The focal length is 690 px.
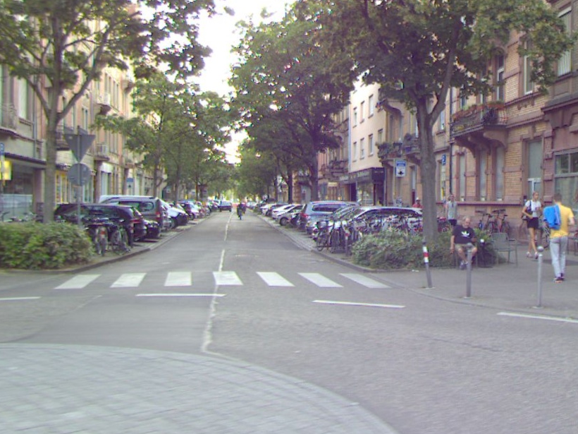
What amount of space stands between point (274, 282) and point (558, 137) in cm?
1258

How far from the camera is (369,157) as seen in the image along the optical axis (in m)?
52.6

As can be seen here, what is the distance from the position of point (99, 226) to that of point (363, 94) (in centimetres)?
3812

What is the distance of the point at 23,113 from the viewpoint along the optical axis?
34.5 m

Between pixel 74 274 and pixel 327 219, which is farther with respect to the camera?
pixel 327 219

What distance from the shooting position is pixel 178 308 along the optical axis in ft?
32.2

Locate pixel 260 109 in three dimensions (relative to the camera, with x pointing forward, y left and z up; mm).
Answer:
(42600, 1642, 6315)

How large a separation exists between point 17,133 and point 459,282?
25.4m

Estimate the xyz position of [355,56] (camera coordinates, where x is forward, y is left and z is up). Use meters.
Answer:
(17.63, -1.74, 3.97)

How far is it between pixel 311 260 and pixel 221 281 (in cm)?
572

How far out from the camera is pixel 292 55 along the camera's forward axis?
4166 cm

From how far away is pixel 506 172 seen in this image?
25.8 m

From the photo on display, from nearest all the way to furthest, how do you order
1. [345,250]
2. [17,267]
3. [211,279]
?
[211,279] → [17,267] → [345,250]

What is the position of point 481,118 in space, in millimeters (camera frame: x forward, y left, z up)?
(25819, -7363, 3615)

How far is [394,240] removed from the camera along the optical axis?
17588 millimetres

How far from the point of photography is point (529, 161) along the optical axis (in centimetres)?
2428

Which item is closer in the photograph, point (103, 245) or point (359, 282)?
point (359, 282)

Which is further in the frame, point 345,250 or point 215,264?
point 345,250

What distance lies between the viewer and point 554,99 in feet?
69.7

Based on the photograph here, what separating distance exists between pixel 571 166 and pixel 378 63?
28.9 ft

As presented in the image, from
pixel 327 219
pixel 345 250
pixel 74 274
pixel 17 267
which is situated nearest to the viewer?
pixel 74 274

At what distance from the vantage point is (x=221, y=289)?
39.5 feet

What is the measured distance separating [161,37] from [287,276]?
8394mm
